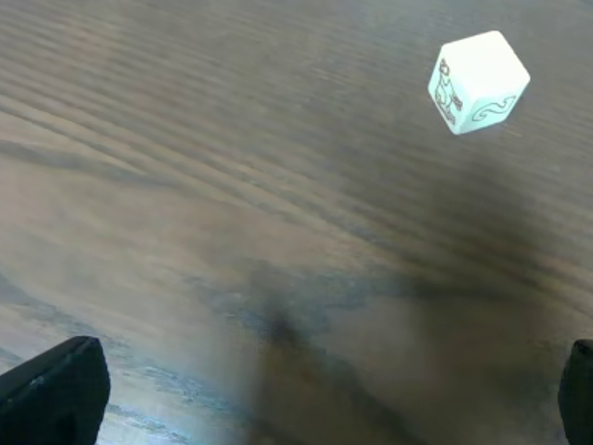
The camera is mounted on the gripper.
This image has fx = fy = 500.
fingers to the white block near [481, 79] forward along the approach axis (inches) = 5
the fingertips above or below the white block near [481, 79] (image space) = below
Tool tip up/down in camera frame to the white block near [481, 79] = up
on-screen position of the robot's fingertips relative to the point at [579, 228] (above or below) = below
